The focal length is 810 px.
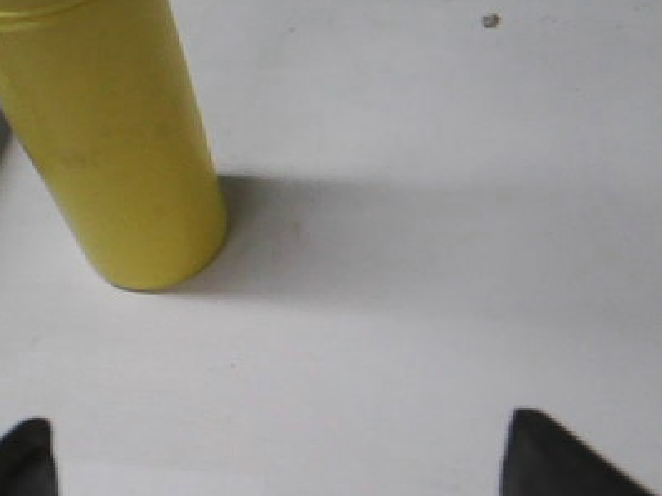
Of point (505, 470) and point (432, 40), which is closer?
point (505, 470)

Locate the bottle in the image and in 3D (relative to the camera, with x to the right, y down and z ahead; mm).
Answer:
[83,92], at (-72, -45, 234)

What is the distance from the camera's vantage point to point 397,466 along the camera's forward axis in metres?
0.287

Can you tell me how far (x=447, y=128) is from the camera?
0.373 meters

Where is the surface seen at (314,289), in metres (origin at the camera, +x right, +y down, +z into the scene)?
(-0.007, 0.017, 0.328)

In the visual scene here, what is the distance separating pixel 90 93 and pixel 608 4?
281 millimetres

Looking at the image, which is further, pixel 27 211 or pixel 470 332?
pixel 27 211

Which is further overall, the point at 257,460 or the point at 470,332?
the point at 470,332

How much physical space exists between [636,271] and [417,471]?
119 mm

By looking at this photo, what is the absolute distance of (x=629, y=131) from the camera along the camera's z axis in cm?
36.7

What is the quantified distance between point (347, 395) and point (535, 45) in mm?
201

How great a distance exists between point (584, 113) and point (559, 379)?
0.132 metres

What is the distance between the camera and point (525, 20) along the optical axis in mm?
409

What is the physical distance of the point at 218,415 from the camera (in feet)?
0.984

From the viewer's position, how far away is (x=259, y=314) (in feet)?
1.059

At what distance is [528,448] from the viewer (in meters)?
0.108

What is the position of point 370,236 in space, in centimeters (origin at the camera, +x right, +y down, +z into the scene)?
(1.7, -0.5, 34.2)

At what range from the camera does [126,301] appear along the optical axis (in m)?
0.328
